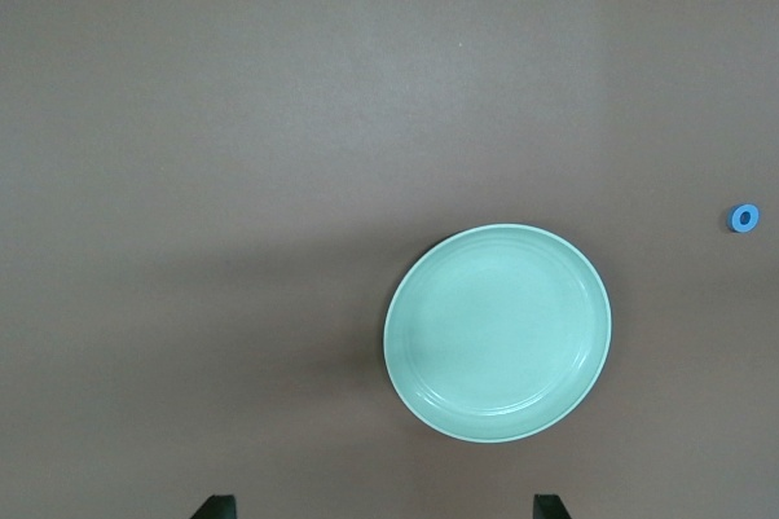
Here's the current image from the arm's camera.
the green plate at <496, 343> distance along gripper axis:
29 centimeters
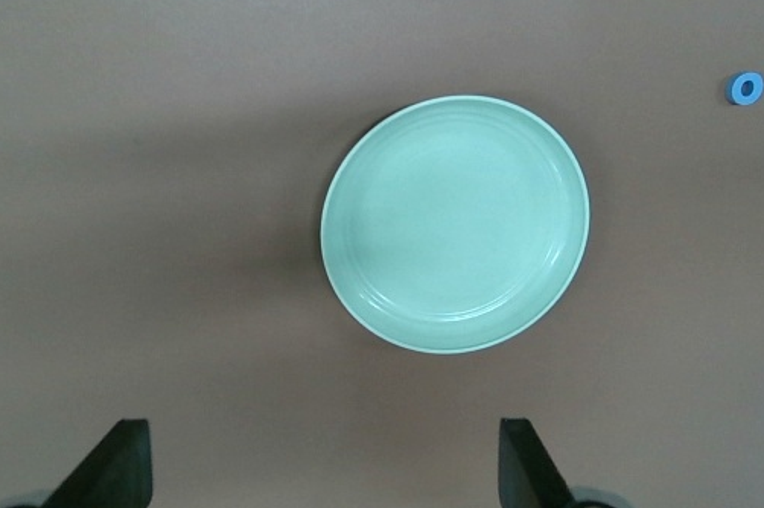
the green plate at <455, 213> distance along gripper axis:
28 centimeters
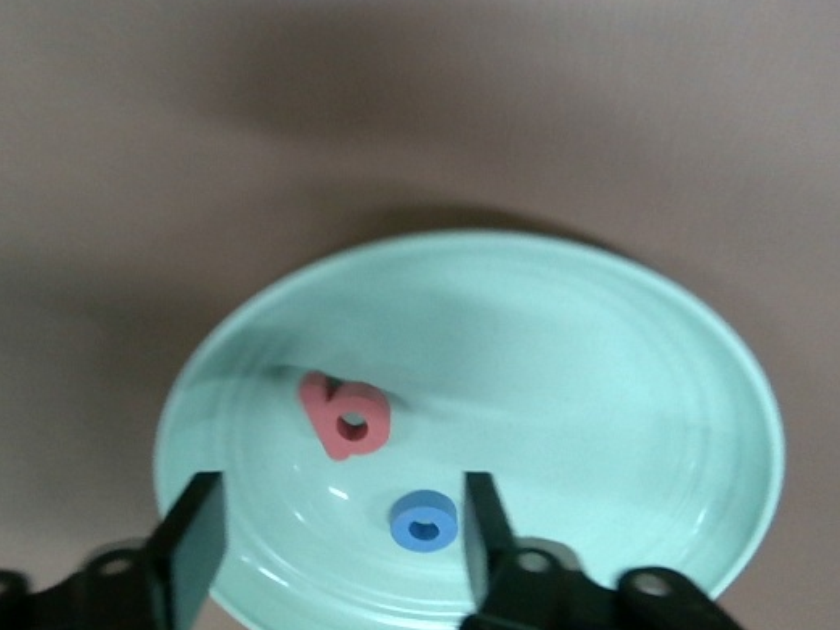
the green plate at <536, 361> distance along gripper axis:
4 centimeters
